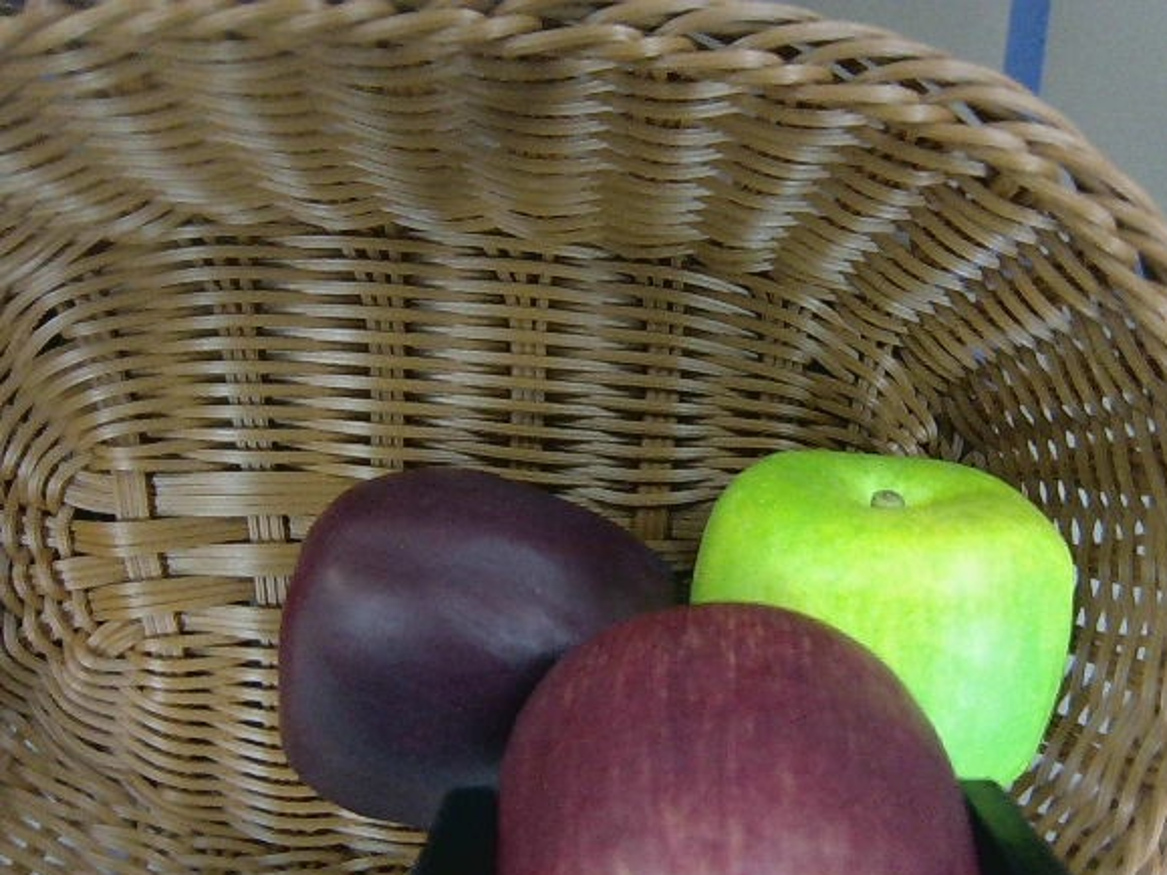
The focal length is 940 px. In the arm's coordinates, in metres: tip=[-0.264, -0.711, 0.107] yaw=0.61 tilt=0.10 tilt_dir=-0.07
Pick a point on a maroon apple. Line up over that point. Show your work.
Maroon apple: at (728, 795)
Going straight down, the gripper lands at: (666, 637)
Error right in the picture ≈ -0.004 m
Error up in the picture ≈ 0.024 m (as if seen from straight overhead; perspective puts the point's pixel below the landing spot)
Picture right, in the arm's axes = (cos(yaw), sin(yaw)) = (cos(0.61), sin(0.61)) = (0.820, 0.573)
Picture up, in the arm's axes = (-sin(yaw), cos(yaw)) = (-0.573, 0.820)
Move = error right × picture right + error up × picture up = -0.004 × (0.820, 0.573) + 0.024 × (-0.573, 0.820) = (-0.017, 0.017) m
New position = tip + move = (-0.264, -0.711) + (-0.017, 0.017) = (-0.281, -0.694) m
Length of the move = √((-0.017)² + 0.017²) = 0.024 m
Lined up to begin with (within 0.02 m)? 0.024 ≥ 0.02, so no
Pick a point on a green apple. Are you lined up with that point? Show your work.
Green apple: at (920, 555)
Going straight down, the gripper lands at: (666, 637)
Error right in the picture ≈ 0.042 m
Error up in the picture ≈ 0.040 m
Picture right, in the arm's axes = (cos(yaw), sin(yaw)) = (cos(0.61), sin(0.61)) = (0.820, 0.573)
Picture up, in the arm's axes = (-sin(yaw), cos(yaw)) = (-0.573, 0.820)
Move = error right × picture right + error up × picture up = 0.042 × (0.820, 0.573) + 0.040 × (-0.573, 0.820) = (0.012, 0.057) m
New position = tip + move = (-0.264, -0.711) + (0.012, 0.057) = (-0.252, -0.654) m
Length of the move = √(0.012² + 0.057²) = 0.058 m
Lined up (within 0.02 m)? 0.058 ≥ 0.02, so no
